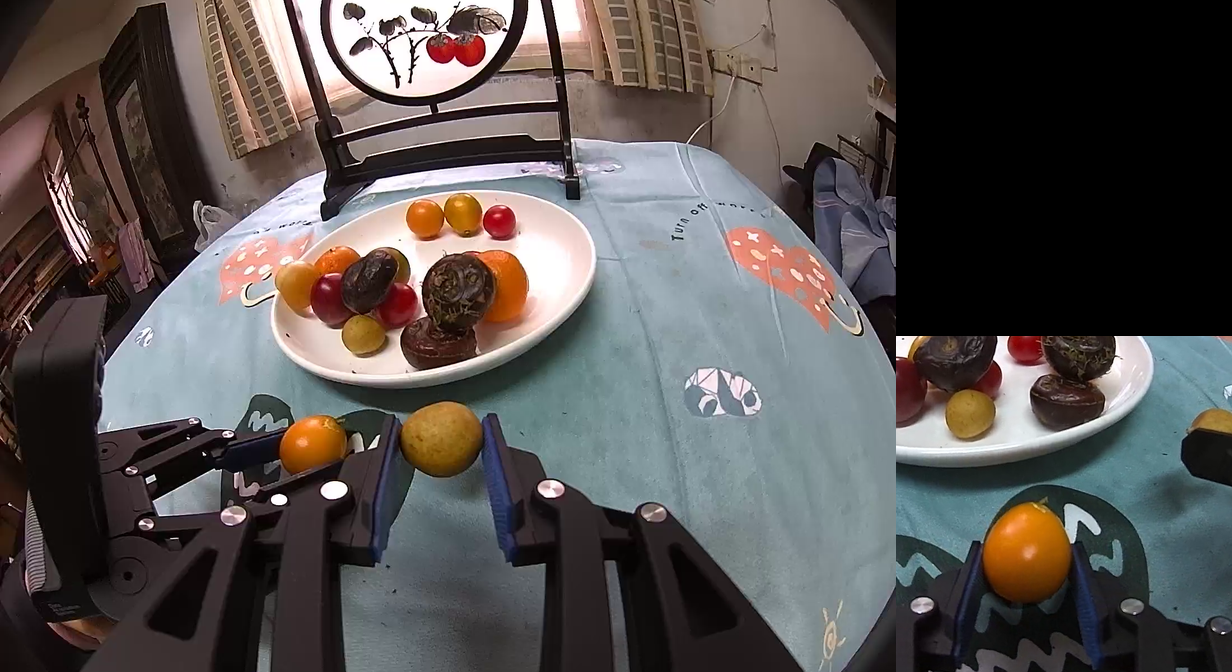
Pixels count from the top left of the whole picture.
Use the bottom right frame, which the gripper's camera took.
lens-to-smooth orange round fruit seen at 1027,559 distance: 10.1 cm.
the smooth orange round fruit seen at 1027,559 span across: 3.3 cm.
